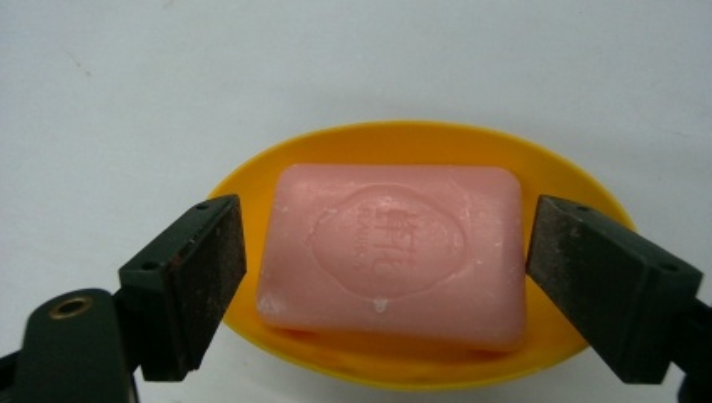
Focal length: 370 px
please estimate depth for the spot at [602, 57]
17.0 centimeters.
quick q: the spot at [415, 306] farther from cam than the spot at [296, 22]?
No.
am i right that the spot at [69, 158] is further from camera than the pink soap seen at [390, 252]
Yes.
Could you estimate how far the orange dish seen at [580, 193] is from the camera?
8.9 centimeters.
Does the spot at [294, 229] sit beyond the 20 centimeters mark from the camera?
No.
